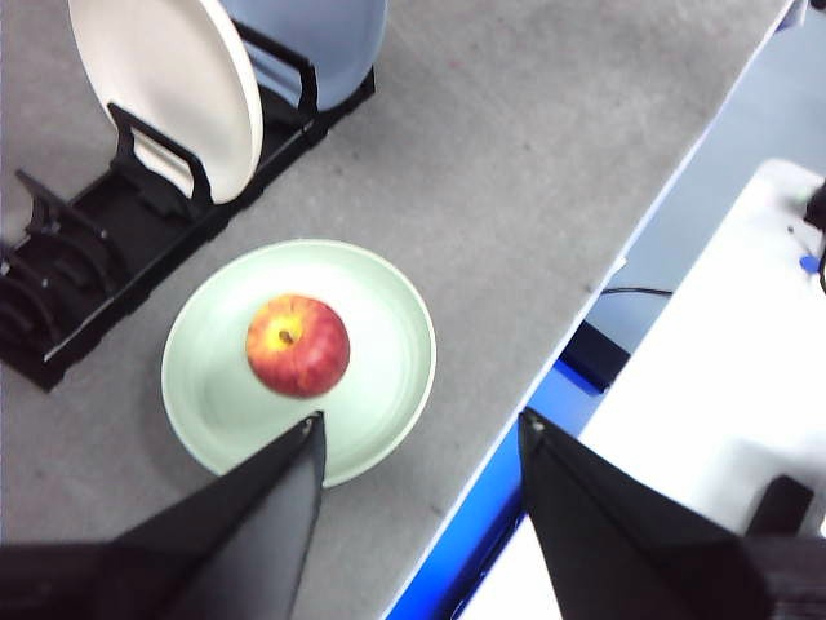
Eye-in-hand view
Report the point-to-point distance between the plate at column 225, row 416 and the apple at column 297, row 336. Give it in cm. 9.8
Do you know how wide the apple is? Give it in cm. 7.1
